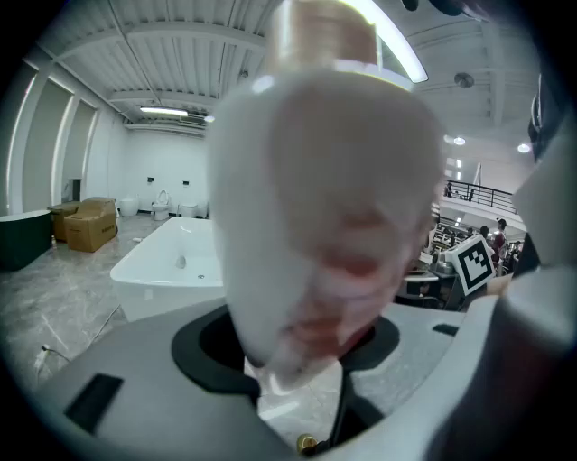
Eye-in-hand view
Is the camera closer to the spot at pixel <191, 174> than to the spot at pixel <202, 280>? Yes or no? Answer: no
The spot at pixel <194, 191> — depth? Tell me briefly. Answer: It's 11.4ft away.
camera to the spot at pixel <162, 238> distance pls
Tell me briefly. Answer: 3.4ft.
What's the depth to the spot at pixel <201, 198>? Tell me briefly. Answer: 12.0ft, roughly.
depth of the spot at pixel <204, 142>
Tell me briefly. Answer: 10.4ft from the camera.
